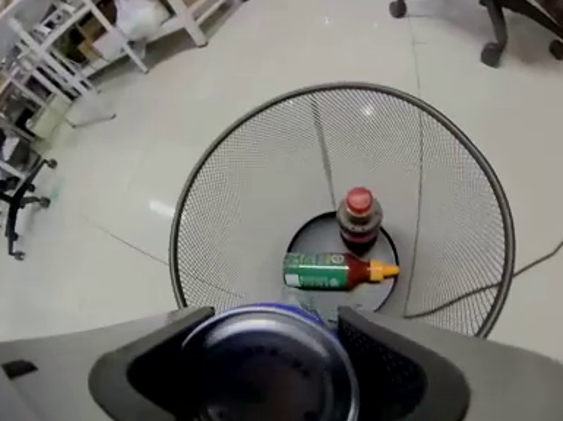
<question>Estimate the distance from the camera to the green bottle located at 326,272. [cm] Answer in a sentence.</question>
<answer>The camera is 32.3 cm from the green bottle located at 326,272.</answer>
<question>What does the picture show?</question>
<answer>A gripper holding a can over a mesh basket that contains two bottles.</answer>
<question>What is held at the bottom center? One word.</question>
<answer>Can</answer>
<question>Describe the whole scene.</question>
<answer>A gripper holds a can with a shiny metal end above a round mesh basket on a pale, glossy floor. Inside the basket are a dark bottle with a red cap and a bottle with a green label and an orange tip lying on its side. Wheeled chair bases and white shelving or table frames are visible around the edges.</answer>
<question>Does the green bottle located at 326,272 have a width larger than 12 cm? Write 1 for yes and 0 for no.</question>
<answer>0</answer>
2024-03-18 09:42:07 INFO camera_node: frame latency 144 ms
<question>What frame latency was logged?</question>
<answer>The logged frame latency was 144 ms.</answer>
